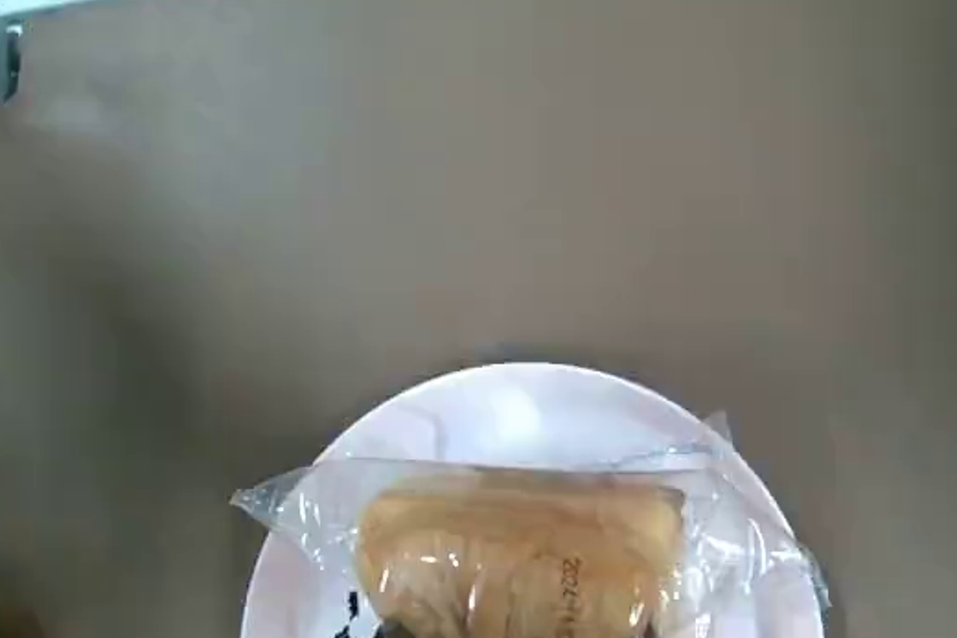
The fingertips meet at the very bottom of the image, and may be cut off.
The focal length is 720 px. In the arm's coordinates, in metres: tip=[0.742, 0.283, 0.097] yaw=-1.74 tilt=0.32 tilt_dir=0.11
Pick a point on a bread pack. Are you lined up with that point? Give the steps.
Bread pack: at (518, 574)
Going straight down, the gripper lands at: (526, 623)
Error right in the picture ≈ -0.001 m
Error up in the picture ≈ 0.011 m
Picture right, in the arm's axes = (cos(yaw), sin(yaw)) = (cos(-1.74), sin(-1.74)) = (-0.168, -0.986)
Picture up, in the arm's axes = (-sin(yaw), cos(yaw)) = (0.986, -0.168)
Move = error right × picture right + error up × picture up = -0.001 × (-0.168, -0.986) + 0.011 × (0.986, -0.168) = (0.011, -0.001) m
New position = tip + move = (0.742, 0.283) + (0.011, -0.001) = (0.753, 0.282) m
Distance to move = √(0.011² + (-0.001)²) = 0.011 m
Lined up (within 0.02 m)? 0.011 < 0.02, so yes
